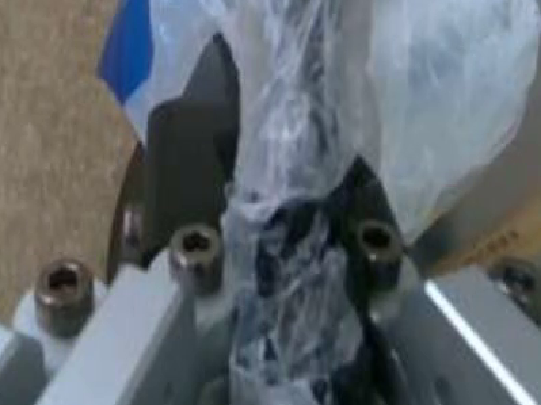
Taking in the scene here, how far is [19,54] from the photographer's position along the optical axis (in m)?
0.362

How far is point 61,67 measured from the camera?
37.0 centimetres

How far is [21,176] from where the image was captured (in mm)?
350

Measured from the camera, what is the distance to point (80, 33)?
1.240ft

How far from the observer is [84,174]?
363 mm

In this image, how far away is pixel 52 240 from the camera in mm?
348
